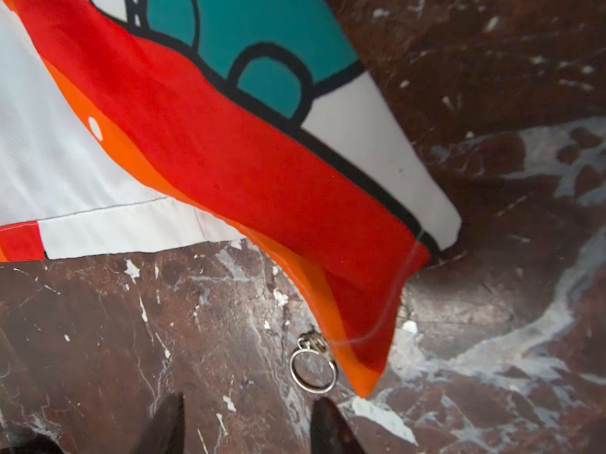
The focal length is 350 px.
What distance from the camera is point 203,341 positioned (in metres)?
0.173

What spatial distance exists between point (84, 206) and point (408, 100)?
6.28 inches

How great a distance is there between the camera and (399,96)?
0.120 metres

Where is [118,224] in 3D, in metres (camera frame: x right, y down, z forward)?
(-0.094, -0.001, 0.165)

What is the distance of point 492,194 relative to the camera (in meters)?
0.122

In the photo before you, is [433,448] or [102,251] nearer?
[433,448]

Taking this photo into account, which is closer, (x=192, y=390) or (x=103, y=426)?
(x=192, y=390)

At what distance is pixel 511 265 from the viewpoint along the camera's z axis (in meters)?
0.127

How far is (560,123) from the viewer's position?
11.3 cm

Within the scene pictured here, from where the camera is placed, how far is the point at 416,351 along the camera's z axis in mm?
143

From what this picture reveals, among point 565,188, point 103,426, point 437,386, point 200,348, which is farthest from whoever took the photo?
point 103,426

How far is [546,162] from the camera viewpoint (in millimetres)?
116

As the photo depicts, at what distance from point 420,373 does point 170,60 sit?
0.137 metres

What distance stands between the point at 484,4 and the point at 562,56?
24 millimetres

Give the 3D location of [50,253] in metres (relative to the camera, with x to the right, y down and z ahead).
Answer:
(-0.151, 0.015, 0.186)

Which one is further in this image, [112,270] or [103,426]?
[103,426]

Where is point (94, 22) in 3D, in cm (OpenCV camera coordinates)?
(-7.1, -6.5, 10.6)

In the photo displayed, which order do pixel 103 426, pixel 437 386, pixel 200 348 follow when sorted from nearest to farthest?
pixel 437 386 → pixel 200 348 → pixel 103 426

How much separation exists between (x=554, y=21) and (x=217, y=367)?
176 mm

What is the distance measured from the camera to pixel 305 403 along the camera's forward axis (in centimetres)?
16.5

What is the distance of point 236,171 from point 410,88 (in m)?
0.062

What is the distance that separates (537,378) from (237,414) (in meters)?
0.127

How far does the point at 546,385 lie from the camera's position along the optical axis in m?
0.135
